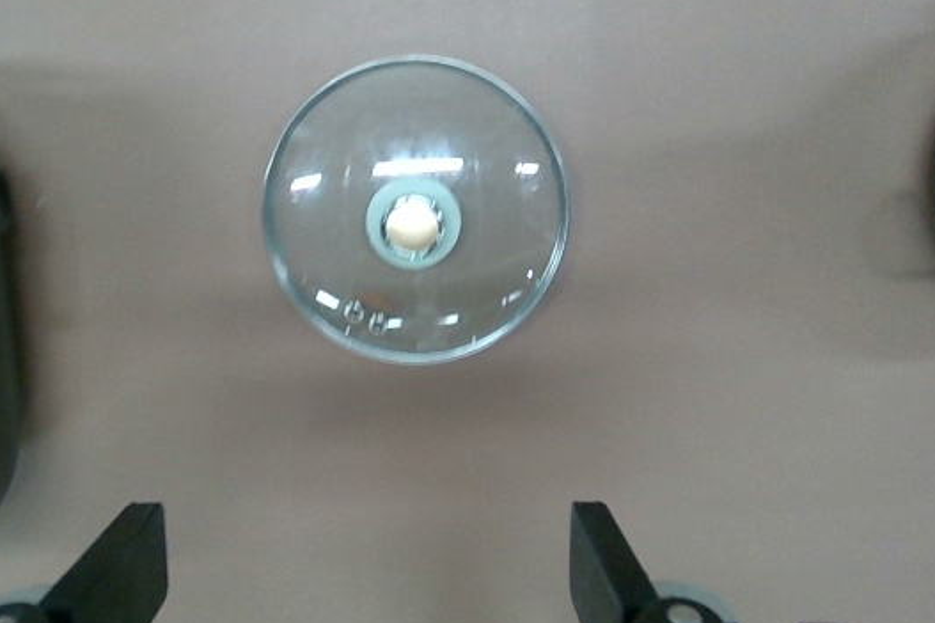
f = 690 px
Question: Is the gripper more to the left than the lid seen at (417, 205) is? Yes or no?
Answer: yes

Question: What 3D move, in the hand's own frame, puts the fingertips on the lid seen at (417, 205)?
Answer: right by 1.3 cm; up by 7.1 cm; forward by 33.4 cm

